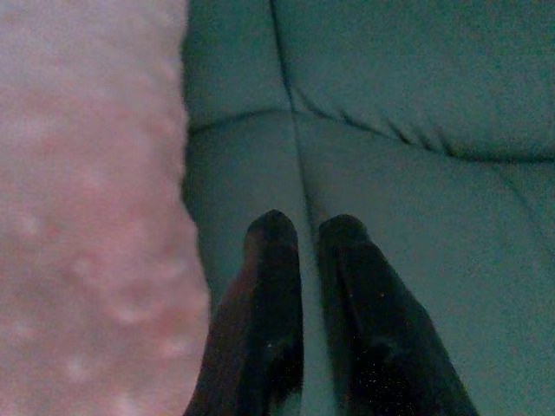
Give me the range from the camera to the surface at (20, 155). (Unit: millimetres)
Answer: About 105 mm
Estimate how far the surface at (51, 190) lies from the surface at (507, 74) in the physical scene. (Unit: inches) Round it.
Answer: About 11 in
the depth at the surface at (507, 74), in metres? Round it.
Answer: About 0.25 m
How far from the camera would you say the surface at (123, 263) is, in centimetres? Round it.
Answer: About 11 cm
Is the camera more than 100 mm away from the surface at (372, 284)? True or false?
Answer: False
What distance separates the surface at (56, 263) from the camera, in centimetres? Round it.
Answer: About 10 cm
